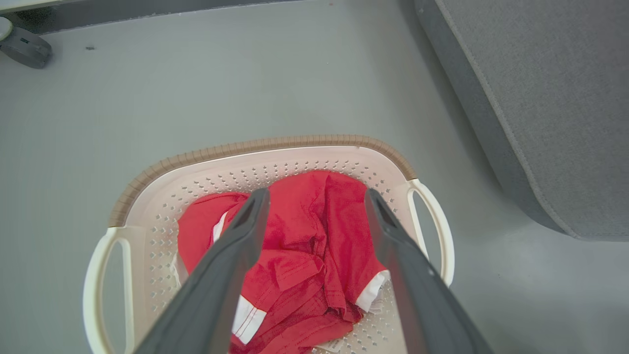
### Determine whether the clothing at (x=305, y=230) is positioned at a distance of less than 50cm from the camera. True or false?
true

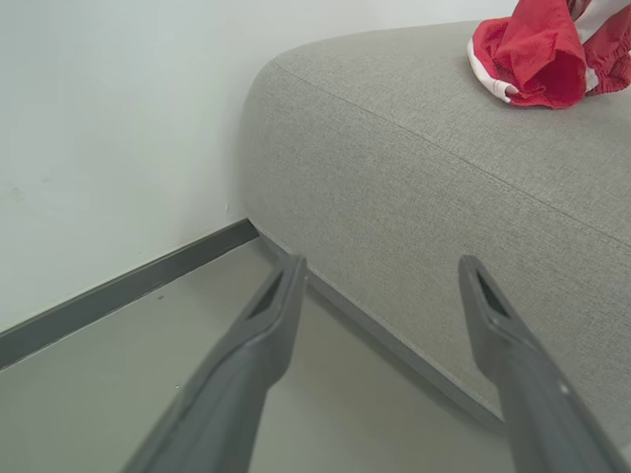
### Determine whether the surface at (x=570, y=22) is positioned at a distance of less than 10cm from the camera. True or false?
false

